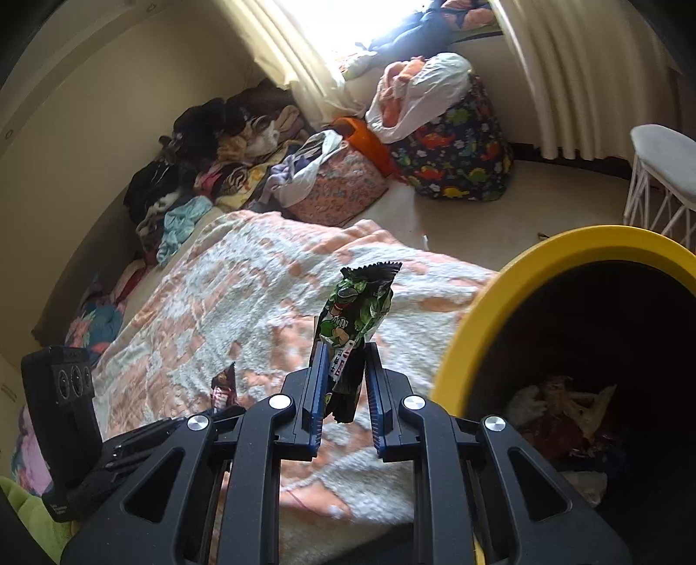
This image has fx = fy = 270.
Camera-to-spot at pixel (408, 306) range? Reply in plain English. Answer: The photo places the spot at pixel (408, 306) at a depth of 0.218 m.
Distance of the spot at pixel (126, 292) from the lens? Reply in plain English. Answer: From where the picture was taken, the spot at pixel (126, 292) is about 1.404 m away.
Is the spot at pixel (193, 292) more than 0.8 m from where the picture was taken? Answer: no
